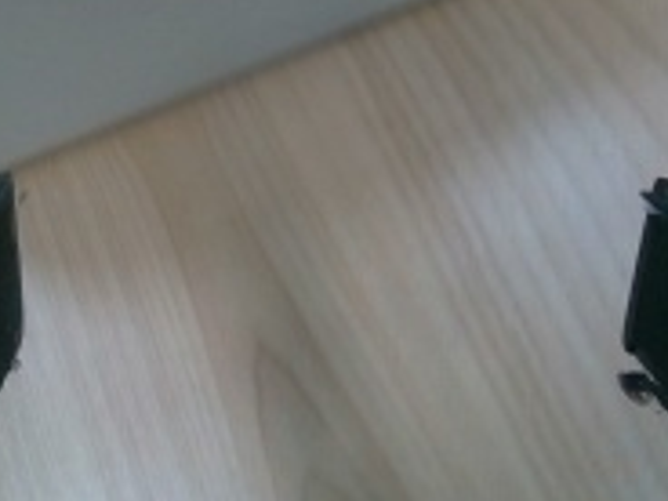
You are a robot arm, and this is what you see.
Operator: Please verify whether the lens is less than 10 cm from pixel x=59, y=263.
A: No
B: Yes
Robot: A
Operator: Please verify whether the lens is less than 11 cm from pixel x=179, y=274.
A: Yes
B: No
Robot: B
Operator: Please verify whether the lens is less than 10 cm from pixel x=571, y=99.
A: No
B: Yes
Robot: A
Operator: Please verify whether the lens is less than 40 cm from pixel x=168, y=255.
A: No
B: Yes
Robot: B
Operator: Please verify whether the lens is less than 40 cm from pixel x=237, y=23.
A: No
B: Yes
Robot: B
